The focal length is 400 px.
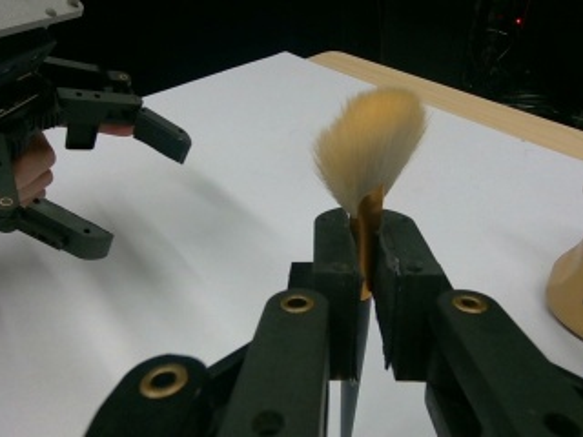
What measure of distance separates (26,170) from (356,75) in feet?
1.527

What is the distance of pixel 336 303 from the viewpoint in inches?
2.97

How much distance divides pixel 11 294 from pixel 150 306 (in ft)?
0.348

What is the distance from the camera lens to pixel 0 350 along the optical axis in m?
0.262

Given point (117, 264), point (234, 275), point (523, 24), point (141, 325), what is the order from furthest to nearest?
point (523, 24) → point (117, 264) → point (234, 275) → point (141, 325)

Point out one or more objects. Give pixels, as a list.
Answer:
- makeup brush [370, 150]

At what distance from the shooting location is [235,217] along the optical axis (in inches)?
13.30

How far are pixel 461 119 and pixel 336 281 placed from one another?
0.415 metres

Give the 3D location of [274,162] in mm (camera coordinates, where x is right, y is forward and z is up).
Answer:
(-16, 395, 55)

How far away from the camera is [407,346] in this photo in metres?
0.075

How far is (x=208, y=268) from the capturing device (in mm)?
296

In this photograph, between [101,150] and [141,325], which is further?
[101,150]

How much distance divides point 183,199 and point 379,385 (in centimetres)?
23.6

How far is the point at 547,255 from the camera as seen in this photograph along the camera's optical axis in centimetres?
26.7

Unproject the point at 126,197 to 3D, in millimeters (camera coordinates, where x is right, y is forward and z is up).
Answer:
(-149, 375, 19)

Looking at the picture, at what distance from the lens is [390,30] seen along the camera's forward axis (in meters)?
1.525

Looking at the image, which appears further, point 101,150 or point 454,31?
point 454,31

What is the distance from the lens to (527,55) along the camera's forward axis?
1.652m
